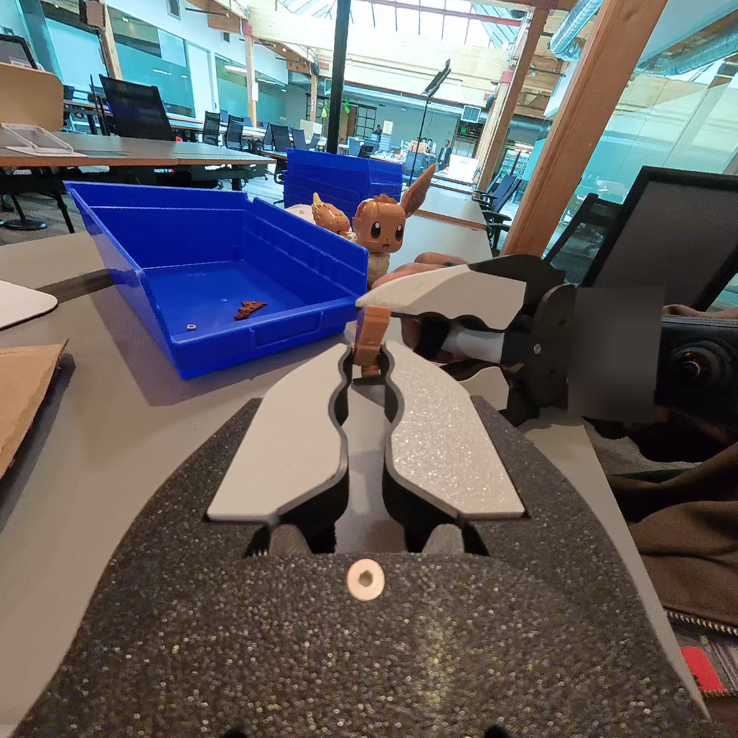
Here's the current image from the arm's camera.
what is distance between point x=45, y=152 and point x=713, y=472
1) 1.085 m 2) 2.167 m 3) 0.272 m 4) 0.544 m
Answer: 2) 2.167 m
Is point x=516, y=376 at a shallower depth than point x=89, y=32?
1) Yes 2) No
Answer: 1) Yes
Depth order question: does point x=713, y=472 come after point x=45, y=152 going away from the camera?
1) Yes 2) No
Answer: 2) No
